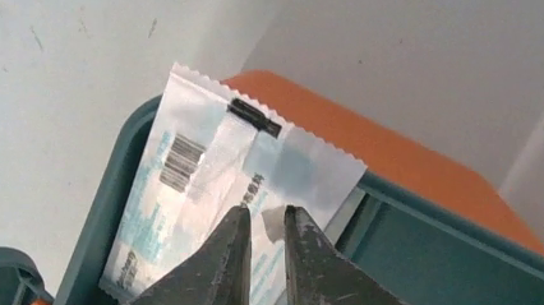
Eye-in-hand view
Could you estimate how far the teal divided tray at (442, 262) is from the fingertips of the gripper? Measure in centimetres. Answer in JSON. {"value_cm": 6.9}
